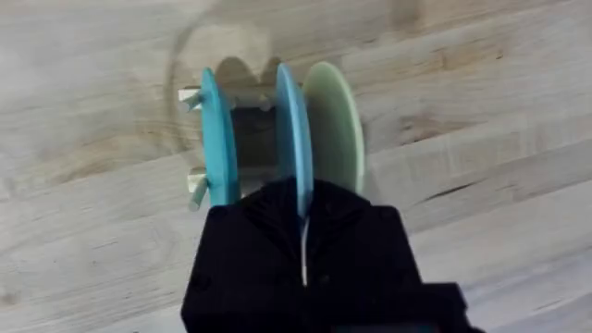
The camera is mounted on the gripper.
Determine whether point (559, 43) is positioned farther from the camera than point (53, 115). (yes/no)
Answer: Yes
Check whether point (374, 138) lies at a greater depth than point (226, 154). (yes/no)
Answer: Yes
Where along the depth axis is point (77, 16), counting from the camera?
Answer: 0.248 m
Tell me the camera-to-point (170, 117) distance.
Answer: 0.274 m
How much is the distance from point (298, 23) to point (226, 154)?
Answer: 0.141 m
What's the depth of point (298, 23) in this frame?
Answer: 0.273 m
